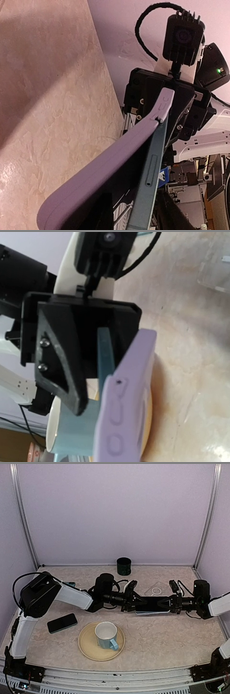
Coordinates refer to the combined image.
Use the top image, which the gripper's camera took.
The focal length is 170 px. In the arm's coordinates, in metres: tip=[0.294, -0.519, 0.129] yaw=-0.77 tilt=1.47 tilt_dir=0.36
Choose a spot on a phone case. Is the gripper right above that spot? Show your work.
Phone case: pixel (105, 176)
Going straight down, the gripper lands at: (9, 191)
Offset right in the image ~ -0.032 m (as if seen from straight overhead; perspective puts the point's pixel right of the landing spot)
Offset up in the image ~ 0.005 m
Image right, in the arm's axes = (cos(yaw), sin(yaw)) = (cos(-0.77), sin(-0.77)) = (0.718, -0.696)
Image up, in the arm's axes = (-sin(yaw), cos(yaw)) = (0.696, 0.718)
Move = offset right * image right + offset up * image up = -0.032 * (0.718, -0.696) + 0.005 * (0.696, 0.718) = (-0.019, 0.026) m
Goal = tip + move = (0.294, -0.519) + (-0.019, 0.026) = (0.275, -0.493) m
Distance to move = sqrt((-0.019)**2 + 0.026**2) = 0.032 m
Lined up (within 0.02 m)? 0.032 >= 0.02, so no
